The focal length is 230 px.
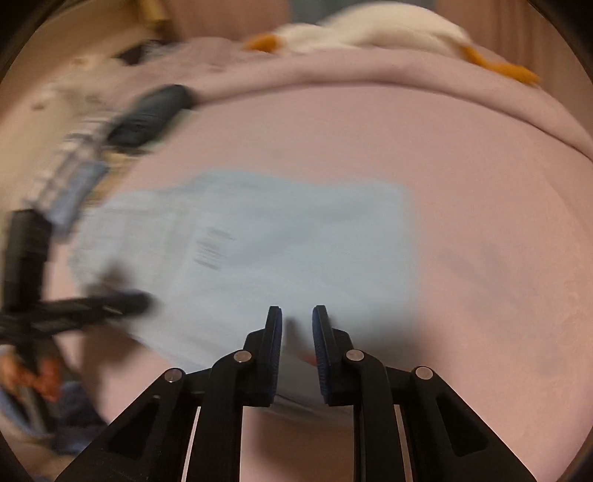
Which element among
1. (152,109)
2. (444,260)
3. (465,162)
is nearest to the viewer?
(444,260)

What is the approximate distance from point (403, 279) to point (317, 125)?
0.812ft

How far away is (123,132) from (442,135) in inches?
22.59

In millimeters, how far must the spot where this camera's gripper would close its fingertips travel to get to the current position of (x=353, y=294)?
37

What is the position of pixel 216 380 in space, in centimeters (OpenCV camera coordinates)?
(-2.5, 4.0, 6.2)

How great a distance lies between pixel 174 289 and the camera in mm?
171

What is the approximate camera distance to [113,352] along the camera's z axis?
0.15 m

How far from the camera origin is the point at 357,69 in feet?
1.04

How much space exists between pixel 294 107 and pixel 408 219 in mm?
296

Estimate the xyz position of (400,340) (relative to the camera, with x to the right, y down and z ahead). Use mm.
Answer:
(61, 50, 118)

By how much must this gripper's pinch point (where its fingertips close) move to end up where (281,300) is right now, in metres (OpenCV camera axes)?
(-0.011, -0.007, 0.015)

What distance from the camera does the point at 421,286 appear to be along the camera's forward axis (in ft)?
0.44

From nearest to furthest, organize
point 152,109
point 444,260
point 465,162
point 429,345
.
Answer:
1. point 429,345
2. point 444,260
3. point 465,162
4. point 152,109

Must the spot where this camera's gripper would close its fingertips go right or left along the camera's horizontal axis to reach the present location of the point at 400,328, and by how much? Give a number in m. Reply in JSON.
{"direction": "right", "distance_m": 0.060}

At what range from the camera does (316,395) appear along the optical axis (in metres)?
0.11

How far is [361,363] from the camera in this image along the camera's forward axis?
0.07m

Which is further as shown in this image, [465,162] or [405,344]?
[465,162]

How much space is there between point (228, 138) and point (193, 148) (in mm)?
73

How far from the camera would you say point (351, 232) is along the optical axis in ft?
0.53

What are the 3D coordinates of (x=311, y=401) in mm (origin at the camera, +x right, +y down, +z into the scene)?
(8, 82, 109)

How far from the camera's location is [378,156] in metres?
0.22

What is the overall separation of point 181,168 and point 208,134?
0.10 metres

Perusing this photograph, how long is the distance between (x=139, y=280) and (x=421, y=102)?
466 mm

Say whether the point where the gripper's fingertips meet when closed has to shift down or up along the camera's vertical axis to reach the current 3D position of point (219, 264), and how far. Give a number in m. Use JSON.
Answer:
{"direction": "up", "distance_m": 0.029}

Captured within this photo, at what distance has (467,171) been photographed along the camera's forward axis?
0.18 m

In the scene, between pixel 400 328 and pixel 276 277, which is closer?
pixel 400 328

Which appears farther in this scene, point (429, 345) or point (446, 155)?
point (446, 155)
